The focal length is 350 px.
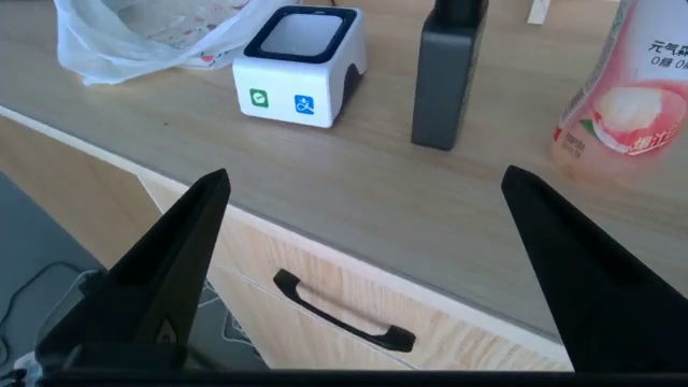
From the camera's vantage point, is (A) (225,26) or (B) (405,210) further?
(A) (225,26)

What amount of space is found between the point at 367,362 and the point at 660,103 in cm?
37.3

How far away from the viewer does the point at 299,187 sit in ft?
1.002

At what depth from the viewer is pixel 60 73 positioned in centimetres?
47.8

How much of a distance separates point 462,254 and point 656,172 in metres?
0.174

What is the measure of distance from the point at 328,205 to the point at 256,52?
0.539 feet

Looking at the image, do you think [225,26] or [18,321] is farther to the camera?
[18,321]

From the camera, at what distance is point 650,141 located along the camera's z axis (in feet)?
0.718

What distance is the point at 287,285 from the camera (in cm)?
34.0

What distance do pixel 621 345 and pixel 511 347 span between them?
17.0 cm

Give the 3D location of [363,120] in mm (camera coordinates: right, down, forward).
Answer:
(21, -73, 352)

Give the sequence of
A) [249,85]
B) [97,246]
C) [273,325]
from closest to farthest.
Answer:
[249,85] → [273,325] → [97,246]

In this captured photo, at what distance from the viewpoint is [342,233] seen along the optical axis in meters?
0.271

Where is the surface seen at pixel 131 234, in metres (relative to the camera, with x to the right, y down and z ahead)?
(-0.780, 0.151, 1.305)

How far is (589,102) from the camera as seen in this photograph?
0.232 meters

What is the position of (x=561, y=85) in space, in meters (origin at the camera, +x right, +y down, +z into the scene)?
(0.225, -0.112, 0.361)

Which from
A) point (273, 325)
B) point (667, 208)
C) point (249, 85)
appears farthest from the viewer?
point (273, 325)

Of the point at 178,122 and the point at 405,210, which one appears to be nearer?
the point at 405,210

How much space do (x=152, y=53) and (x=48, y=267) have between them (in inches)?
58.18

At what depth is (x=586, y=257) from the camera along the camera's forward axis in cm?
8.5

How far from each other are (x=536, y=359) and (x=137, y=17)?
0.669 m

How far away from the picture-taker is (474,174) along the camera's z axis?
0.965ft

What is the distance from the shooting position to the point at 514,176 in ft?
0.389
